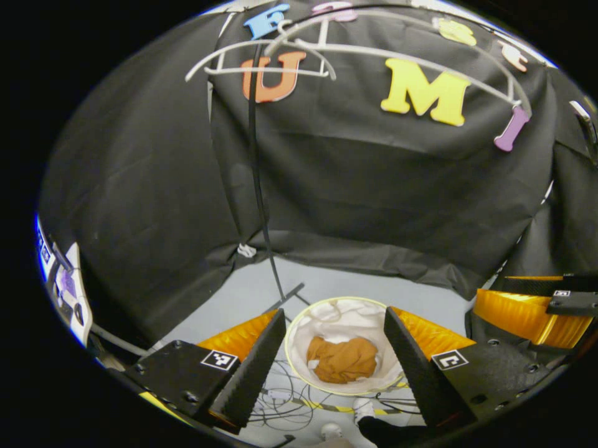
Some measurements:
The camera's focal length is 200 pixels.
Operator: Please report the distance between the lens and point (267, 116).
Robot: Approx. 70.6 cm
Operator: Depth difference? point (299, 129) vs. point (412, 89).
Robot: Approx. 26.5 cm
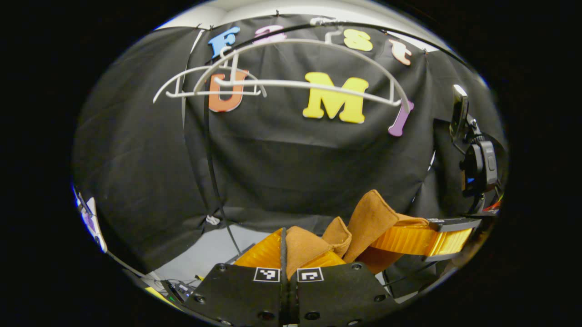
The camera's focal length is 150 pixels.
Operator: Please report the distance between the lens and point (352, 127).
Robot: Approx. 66.9 cm
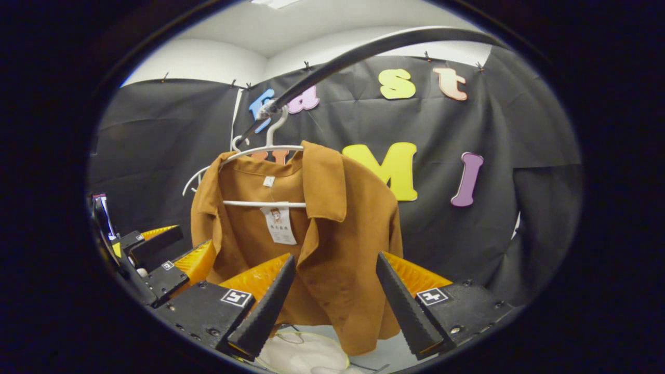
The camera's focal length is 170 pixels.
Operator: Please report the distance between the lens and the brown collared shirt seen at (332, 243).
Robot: Approx. 22.2 cm
